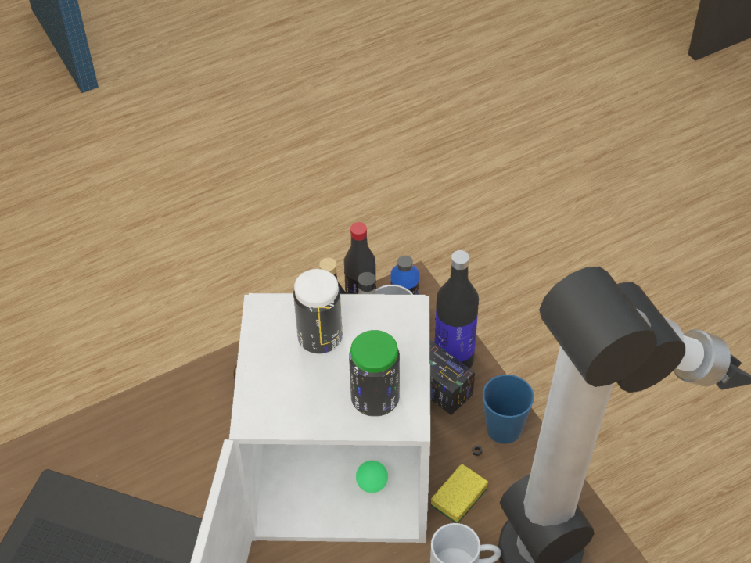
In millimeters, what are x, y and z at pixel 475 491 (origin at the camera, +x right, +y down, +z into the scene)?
(173, 365, 2230)

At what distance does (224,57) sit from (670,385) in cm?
174.9

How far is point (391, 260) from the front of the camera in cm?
350.8

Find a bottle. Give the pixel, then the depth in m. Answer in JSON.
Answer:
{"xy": [458, 312], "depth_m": 2.268}

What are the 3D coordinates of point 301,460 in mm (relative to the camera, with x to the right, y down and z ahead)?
(-132, 320, 2287)

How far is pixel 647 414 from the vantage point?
3.188m

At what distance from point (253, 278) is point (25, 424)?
2.326ft

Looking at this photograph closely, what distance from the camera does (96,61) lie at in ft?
13.221

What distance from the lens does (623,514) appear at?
118.75 inches

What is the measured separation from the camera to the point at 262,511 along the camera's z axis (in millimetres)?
2224

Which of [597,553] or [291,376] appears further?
[597,553]

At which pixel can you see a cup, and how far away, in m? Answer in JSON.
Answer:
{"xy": [506, 403], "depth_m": 2.332}

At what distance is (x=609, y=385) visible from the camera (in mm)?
1702

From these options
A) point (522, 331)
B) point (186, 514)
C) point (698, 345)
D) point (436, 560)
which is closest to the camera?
point (698, 345)

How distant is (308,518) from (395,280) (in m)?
0.495

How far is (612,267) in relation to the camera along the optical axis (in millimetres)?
3484

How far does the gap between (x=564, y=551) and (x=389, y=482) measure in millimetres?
349

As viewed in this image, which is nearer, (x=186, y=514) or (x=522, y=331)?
(x=186, y=514)

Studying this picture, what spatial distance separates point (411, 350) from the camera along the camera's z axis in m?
2.048
